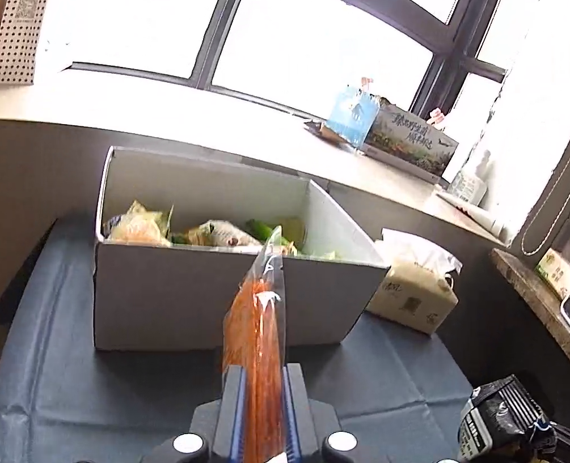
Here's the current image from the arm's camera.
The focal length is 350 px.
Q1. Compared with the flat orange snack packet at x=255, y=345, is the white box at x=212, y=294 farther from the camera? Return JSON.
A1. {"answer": true}

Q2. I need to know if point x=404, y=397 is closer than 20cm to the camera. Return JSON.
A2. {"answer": false}

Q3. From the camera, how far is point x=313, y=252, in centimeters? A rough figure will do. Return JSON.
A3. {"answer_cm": 49}

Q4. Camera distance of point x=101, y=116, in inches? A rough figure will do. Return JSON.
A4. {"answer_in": 17}

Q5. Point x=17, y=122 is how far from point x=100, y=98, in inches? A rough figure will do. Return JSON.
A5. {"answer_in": 8}

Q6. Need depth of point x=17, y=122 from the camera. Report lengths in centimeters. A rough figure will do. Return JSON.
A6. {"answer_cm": 35}

